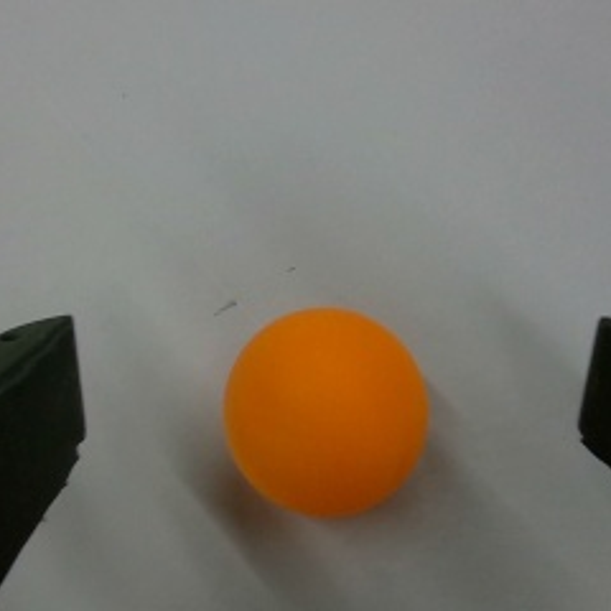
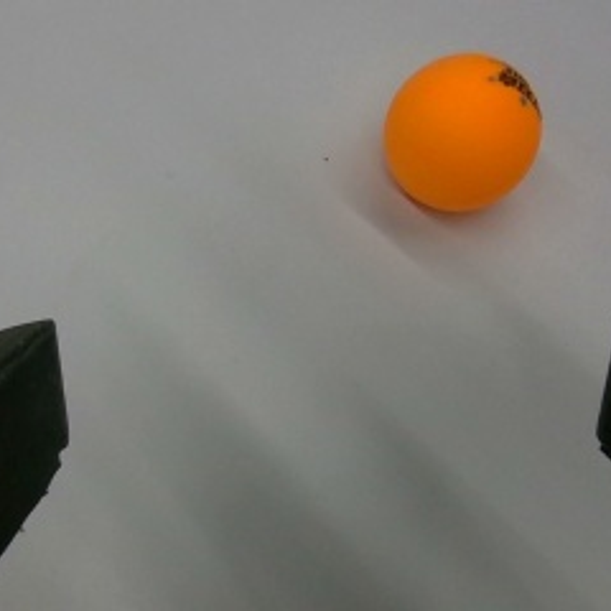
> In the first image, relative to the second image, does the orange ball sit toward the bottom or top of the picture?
bottom
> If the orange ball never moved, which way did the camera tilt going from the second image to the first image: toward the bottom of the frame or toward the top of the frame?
toward the top of the frame
